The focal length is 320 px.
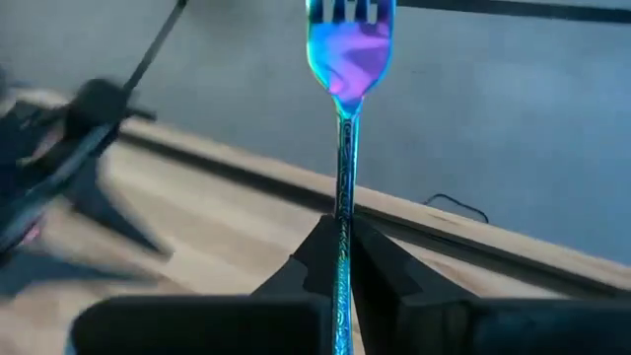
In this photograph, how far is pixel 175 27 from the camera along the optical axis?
5.494 feet

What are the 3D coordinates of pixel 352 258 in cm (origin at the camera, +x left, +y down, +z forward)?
(-1.1, 2.3, 9.0)

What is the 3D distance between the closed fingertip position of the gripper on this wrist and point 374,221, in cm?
25.4

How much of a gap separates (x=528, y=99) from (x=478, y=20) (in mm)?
392

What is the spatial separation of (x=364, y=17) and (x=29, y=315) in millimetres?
575

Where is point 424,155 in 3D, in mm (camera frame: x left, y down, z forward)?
(-395, -74, 1146)

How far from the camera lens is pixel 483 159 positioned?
109.1 centimetres

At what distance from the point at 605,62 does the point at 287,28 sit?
4.042 ft

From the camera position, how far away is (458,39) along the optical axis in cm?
125.5

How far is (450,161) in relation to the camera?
1116mm

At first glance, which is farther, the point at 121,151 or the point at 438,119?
the point at 438,119

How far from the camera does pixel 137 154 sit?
47.7cm

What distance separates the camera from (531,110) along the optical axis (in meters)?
1.10

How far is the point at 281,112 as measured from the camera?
1.35m

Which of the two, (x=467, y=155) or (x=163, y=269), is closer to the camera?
(x=163, y=269)

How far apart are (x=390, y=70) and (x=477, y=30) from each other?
1.208 feet

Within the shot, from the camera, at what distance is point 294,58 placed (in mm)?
1420

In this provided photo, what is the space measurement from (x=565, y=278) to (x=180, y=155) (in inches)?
18.39

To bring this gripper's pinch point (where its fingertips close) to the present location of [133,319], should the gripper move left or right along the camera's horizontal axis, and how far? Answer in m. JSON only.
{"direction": "left", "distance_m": 0.030}

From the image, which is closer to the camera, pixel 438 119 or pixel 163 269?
pixel 163 269

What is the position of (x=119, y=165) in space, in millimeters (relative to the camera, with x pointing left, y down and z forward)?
(293, -16, 479)

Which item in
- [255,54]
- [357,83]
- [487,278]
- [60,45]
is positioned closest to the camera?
[357,83]

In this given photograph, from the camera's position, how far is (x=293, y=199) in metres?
0.39

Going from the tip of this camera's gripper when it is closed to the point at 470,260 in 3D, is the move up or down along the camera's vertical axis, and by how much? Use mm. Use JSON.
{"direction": "down", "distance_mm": 67}

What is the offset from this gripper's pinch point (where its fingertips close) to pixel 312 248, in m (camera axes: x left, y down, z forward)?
(0.011, -0.001, -0.030)

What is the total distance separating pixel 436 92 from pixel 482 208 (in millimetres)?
463

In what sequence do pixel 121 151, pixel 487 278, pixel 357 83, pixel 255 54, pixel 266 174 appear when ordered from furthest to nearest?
pixel 255 54, pixel 121 151, pixel 266 174, pixel 487 278, pixel 357 83
